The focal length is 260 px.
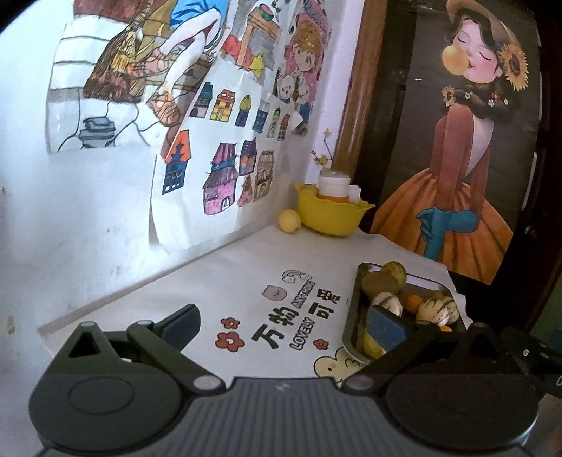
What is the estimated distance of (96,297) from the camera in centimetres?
23.4

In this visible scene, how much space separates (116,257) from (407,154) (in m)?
0.94

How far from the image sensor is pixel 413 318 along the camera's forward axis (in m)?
0.37

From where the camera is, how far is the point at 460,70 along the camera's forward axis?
65.2cm

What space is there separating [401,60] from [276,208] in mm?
779

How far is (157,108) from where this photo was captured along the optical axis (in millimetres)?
230

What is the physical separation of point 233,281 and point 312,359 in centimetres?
16.7

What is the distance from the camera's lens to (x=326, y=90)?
2.276 feet

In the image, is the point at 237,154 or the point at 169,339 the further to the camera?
the point at 237,154

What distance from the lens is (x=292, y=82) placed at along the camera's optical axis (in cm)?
48.7

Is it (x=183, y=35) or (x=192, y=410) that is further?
(x=183, y=35)

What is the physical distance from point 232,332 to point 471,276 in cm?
100.9

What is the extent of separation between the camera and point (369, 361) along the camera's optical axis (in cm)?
25.1

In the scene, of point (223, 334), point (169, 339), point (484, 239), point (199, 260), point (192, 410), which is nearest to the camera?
point (192, 410)

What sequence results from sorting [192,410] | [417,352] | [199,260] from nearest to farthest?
[192,410] < [417,352] < [199,260]

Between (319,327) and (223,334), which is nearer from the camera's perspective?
(223,334)

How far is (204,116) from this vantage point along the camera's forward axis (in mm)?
296

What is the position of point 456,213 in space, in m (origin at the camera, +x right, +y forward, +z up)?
(0.655, 0.822, 0.114)

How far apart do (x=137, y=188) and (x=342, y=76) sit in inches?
27.59

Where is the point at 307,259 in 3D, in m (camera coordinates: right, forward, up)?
(0.048, 0.506, -0.030)

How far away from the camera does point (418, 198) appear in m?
0.87

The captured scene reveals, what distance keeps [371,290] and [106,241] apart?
369mm

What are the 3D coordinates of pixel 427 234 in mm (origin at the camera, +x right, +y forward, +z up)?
(554, 892, 36)
